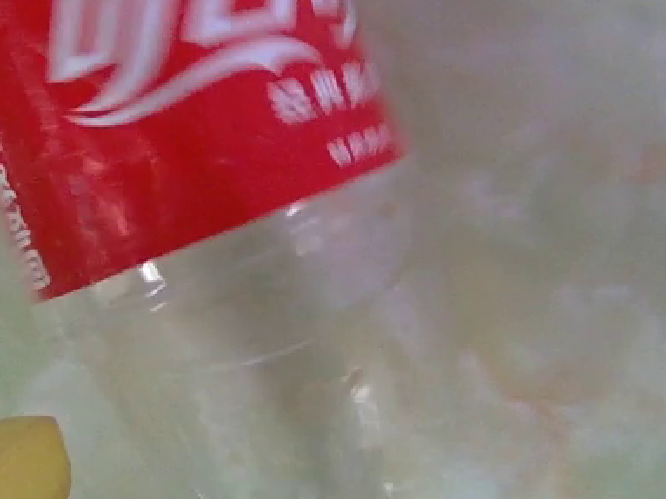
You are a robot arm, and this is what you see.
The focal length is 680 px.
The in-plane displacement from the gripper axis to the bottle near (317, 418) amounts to 1.2 cm to the left and 3.5 cm down.
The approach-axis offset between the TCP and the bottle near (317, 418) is 4.0 cm.
